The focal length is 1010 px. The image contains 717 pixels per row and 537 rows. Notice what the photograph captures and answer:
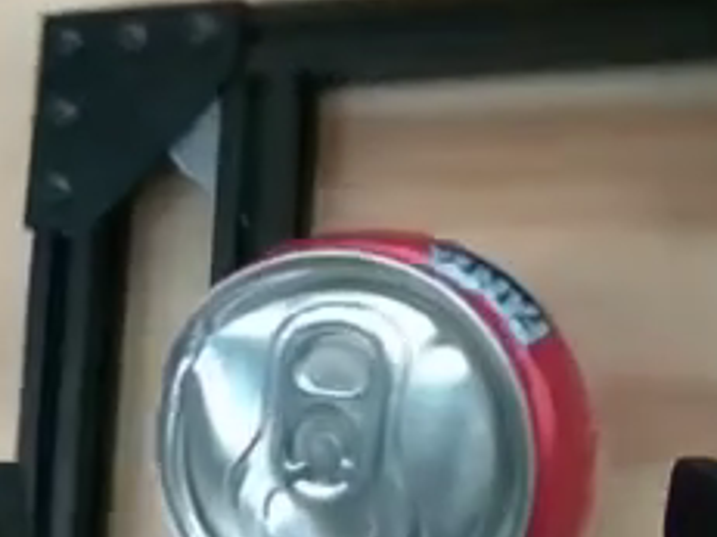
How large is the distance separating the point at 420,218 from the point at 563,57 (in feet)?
0.169

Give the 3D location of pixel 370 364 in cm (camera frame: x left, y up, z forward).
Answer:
(-0.1, -1.3, 13.5)

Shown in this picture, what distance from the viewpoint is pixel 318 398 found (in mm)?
136

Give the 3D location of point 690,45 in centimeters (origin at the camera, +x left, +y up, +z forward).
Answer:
(-7.4, 5.0, 23.8)

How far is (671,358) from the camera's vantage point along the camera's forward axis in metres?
0.240

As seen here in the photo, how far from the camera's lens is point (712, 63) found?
243 mm

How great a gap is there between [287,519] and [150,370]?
14.8 centimetres

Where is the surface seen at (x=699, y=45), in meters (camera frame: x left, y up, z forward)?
(-0.076, 0.050, 0.237)

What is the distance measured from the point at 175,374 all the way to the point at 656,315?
0.136 m

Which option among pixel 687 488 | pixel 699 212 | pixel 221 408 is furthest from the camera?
pixel 699 212

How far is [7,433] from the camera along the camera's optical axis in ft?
0.918

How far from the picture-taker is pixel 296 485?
0.441 ft

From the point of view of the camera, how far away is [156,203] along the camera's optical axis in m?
0.280

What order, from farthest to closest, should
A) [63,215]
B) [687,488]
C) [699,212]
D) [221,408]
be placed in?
[63,215] > [699,212] > [221,408] > [687,488]

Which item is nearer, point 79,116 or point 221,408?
point 221,408

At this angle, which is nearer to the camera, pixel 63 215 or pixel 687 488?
pixel 687 488

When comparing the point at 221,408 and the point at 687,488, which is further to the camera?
the point at 221,408

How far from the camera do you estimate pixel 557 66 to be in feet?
0.827

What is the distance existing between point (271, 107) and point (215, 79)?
1.6 cm

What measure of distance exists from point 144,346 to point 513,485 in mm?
167

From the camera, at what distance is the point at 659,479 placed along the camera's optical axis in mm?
237

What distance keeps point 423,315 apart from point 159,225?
15.8 cm

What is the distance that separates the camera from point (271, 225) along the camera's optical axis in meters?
0.260
